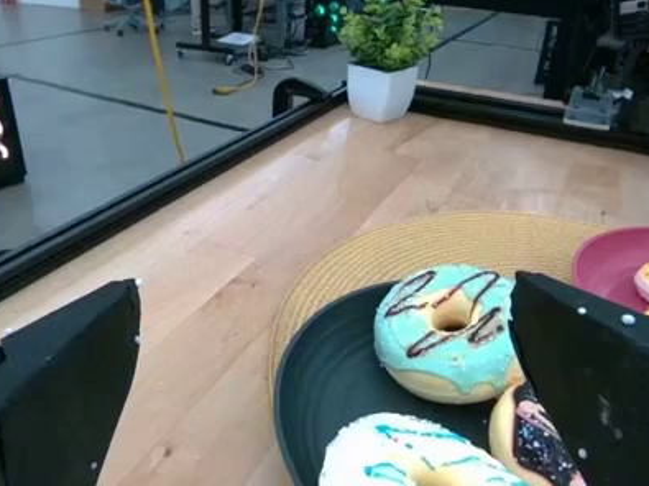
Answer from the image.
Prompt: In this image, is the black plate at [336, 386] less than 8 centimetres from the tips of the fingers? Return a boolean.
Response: false

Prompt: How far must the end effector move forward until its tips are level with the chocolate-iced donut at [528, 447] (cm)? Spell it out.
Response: seven centimetres

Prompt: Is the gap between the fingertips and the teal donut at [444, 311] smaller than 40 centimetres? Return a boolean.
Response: true

